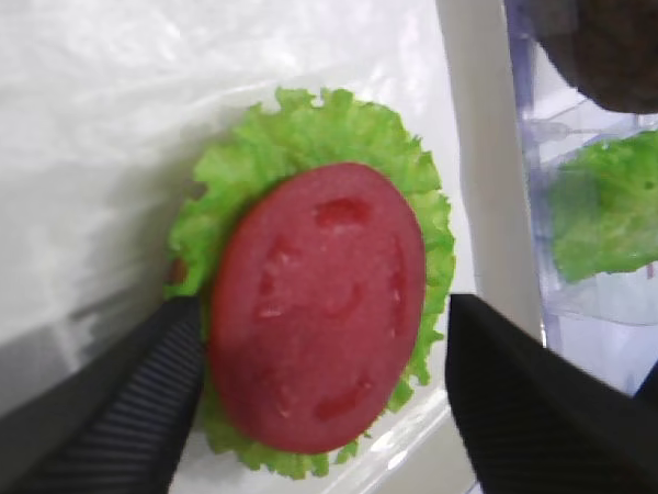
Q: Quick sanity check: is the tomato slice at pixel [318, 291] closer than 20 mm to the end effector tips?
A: No.
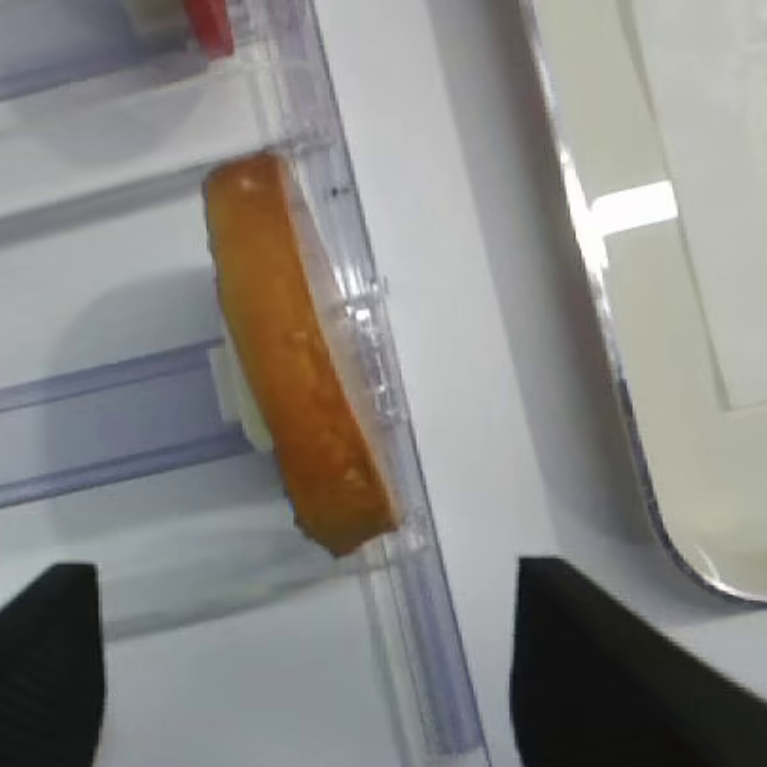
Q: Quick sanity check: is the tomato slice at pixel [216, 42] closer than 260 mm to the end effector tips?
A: Yes.
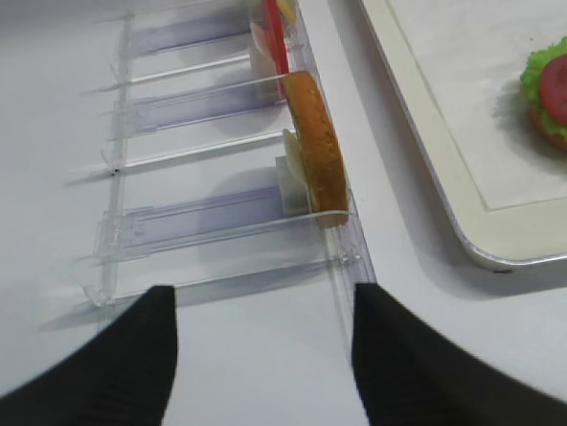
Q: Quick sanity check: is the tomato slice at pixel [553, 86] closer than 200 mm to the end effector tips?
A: No.
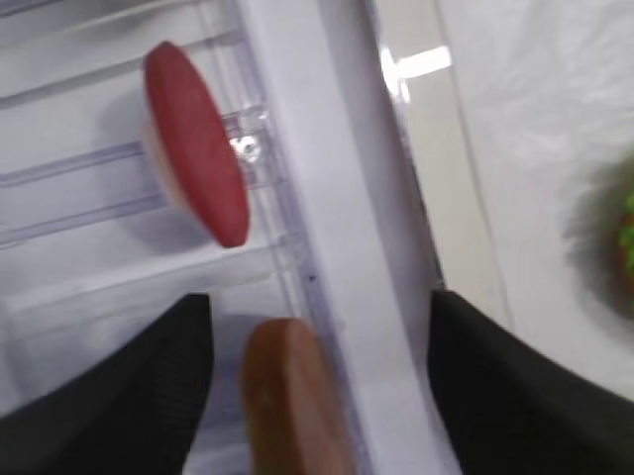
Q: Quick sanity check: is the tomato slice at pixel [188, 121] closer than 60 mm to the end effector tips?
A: No.
